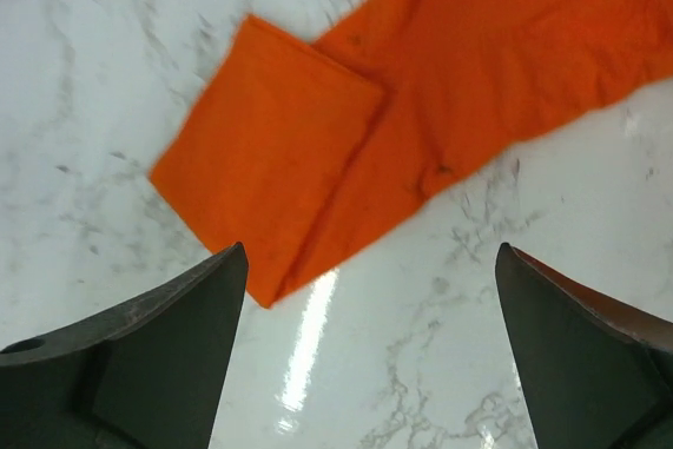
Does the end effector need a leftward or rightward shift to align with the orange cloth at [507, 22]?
right

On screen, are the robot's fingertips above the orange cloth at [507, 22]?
no

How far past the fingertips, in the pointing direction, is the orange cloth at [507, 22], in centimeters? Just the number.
24.6

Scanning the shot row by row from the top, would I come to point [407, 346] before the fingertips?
no

